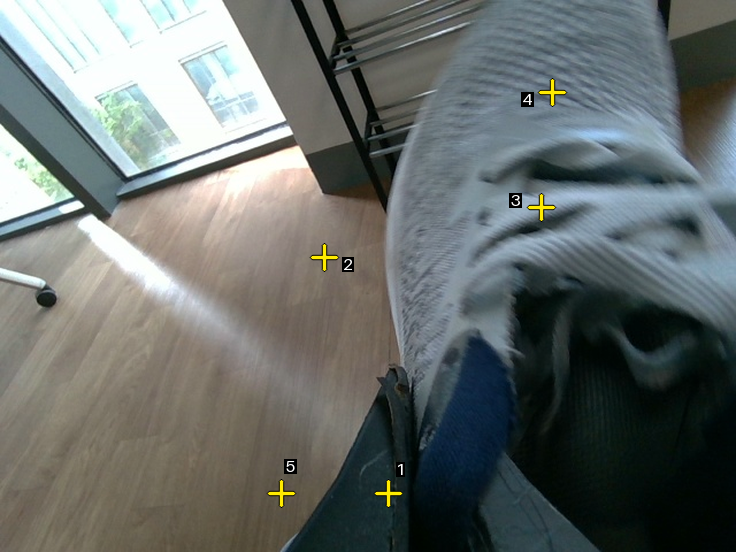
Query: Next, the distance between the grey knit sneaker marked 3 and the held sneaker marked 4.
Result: Roughly 5.1 cm.
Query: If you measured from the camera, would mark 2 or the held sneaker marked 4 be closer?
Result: The held sneaker marked 4 is closest.
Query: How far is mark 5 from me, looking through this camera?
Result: Around 67.2 cm.
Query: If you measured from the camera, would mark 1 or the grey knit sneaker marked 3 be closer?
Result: Mark 1, it seems.
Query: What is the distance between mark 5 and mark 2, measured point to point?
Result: The distance is about 50.9 cm.
